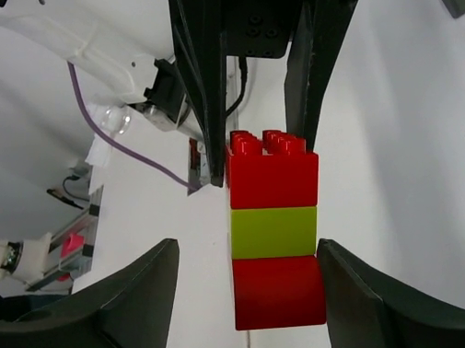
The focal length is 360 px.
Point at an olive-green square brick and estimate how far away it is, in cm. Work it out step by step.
Position in the image: (261, 232)
Endpoints: (231, 234), (316, 231)
Size in the image = √((316 − 231)² + (234 − 231)²) = 85 px
True size ≈ 3.1 cm
Depth = focal length × true size / size in the image = 360 × 3.1 / 85 = 13.1 cm
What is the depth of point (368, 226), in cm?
37.7
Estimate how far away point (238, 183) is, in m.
0.127
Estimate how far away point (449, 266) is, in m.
0.311
